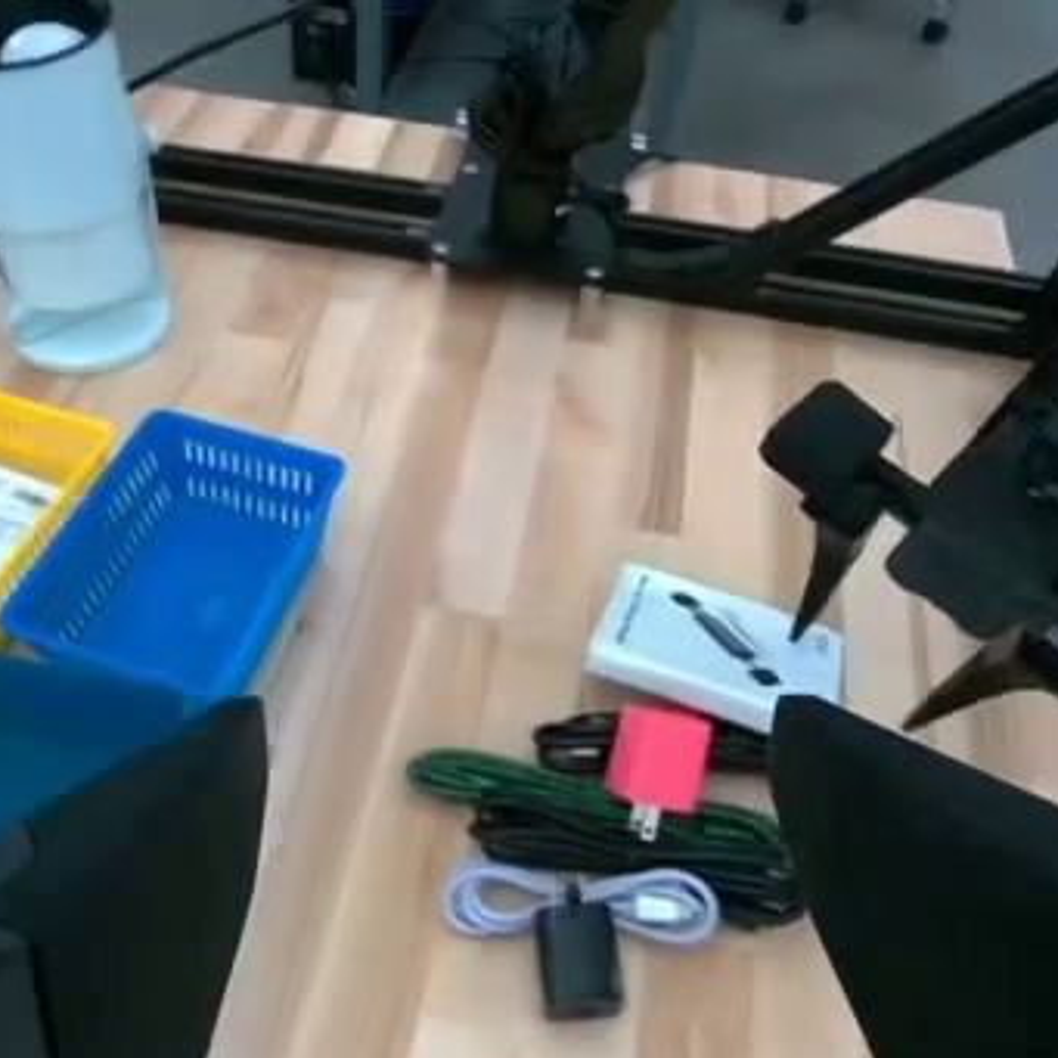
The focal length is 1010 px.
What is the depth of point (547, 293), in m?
0.710
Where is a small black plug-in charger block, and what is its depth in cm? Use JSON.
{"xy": [572, 926], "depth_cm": 40.1}
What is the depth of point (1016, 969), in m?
0.069
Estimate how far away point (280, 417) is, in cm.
61.9
